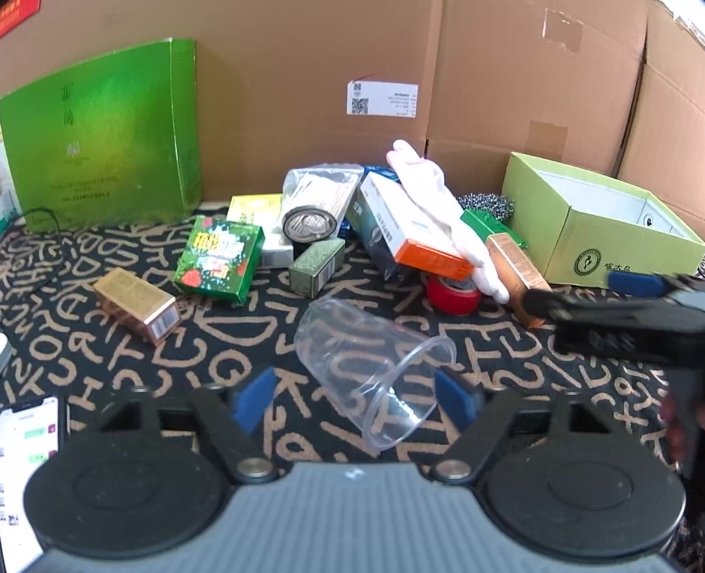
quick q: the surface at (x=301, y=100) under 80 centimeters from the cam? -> yes
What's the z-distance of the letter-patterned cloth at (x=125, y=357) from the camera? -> 19.8 centimeters
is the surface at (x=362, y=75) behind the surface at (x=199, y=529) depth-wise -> yes
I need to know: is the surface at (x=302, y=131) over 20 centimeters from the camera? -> yes
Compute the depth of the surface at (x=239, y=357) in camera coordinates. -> 21.5 centimeters
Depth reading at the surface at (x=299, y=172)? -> 33.0 centimeters
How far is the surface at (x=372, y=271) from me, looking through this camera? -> 30.5 centimeters
